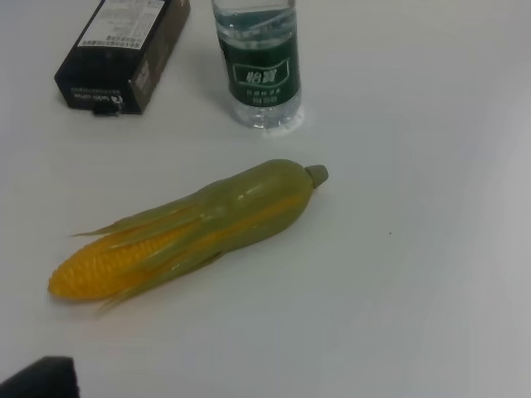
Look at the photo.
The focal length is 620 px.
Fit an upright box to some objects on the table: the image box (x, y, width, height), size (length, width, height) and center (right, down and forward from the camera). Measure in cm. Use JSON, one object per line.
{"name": "yellow corn cob", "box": [48, 160, 279, 145], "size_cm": [19.4, 3.8, 4.2], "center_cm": [-4.4, 2.4, 43.1]}

